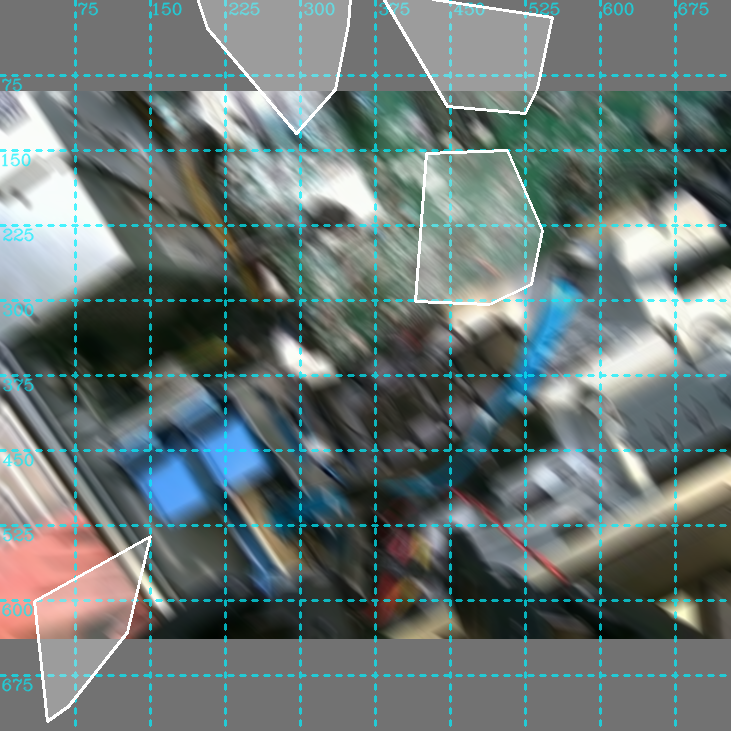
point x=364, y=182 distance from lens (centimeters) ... 30
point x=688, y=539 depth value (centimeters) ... 17
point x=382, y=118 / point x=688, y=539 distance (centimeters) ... 29
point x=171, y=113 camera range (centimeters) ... 30
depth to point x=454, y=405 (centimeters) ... 25
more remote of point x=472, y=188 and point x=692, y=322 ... point x=472, y=188
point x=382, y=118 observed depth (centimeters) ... 30
